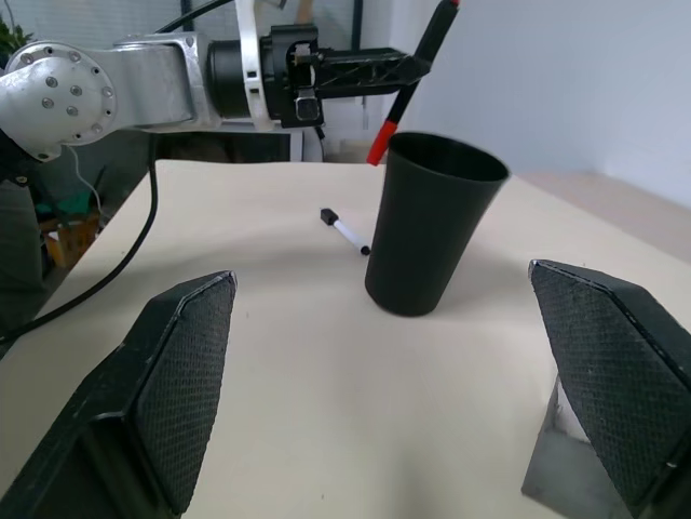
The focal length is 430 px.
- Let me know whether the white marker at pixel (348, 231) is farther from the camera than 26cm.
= Yep
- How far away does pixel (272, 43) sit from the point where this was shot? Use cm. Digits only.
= 25.5
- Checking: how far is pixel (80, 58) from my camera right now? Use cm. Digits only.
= 23.7
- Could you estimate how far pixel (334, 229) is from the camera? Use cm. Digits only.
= 45.4
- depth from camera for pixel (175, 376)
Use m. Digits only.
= 0.066
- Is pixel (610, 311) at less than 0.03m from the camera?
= Nope
